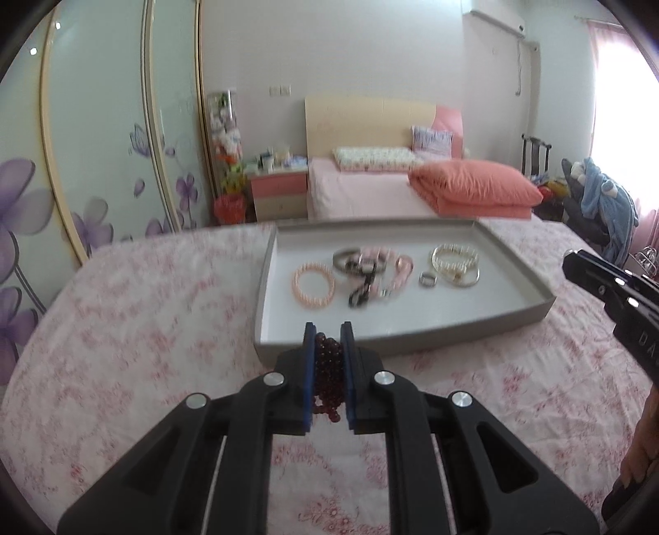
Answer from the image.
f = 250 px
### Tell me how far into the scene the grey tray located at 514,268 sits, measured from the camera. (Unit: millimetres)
Somewhere near 281 mm.

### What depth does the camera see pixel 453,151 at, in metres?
2.010 m.

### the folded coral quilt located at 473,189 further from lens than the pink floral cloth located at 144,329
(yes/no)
yes

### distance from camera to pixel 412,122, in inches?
Its depth is about 75.0 in.

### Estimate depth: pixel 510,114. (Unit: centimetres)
About 189.3 cm.

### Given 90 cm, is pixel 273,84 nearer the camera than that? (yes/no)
no

